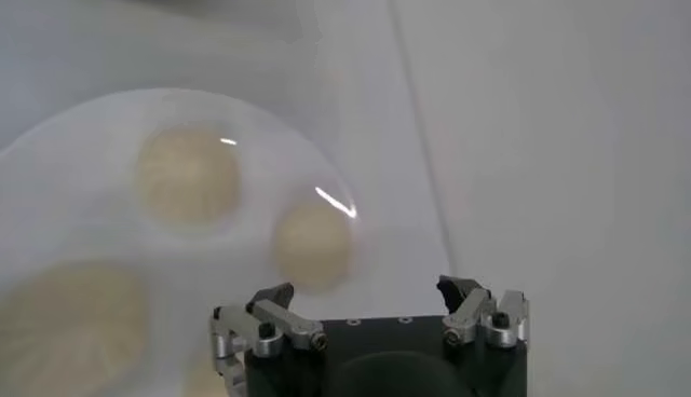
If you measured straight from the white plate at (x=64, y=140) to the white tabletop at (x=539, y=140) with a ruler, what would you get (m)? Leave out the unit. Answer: 0.452
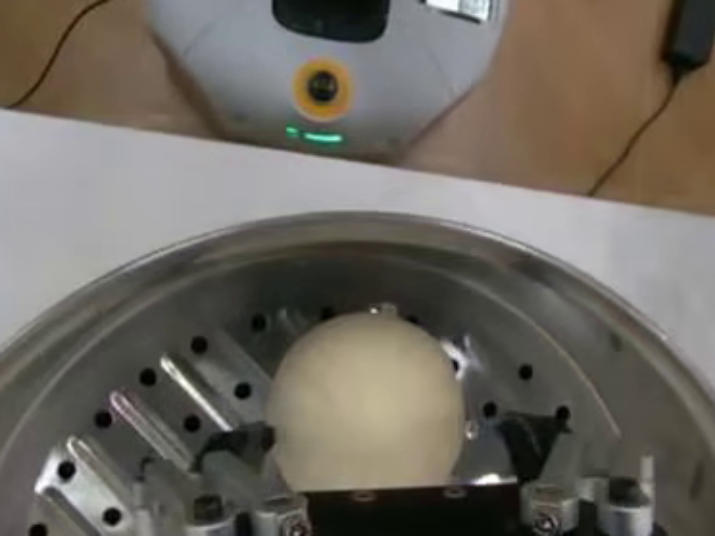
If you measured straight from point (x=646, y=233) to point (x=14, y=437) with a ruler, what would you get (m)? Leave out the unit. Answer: 0.407
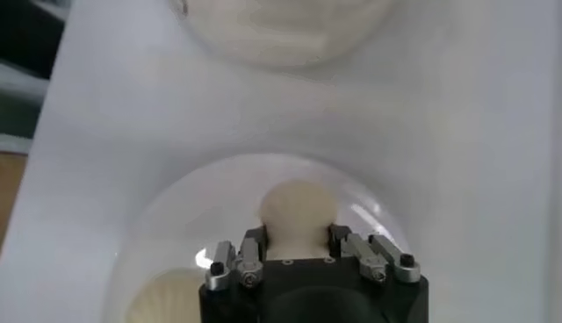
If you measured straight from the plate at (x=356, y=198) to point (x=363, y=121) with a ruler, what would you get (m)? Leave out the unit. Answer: 0.096
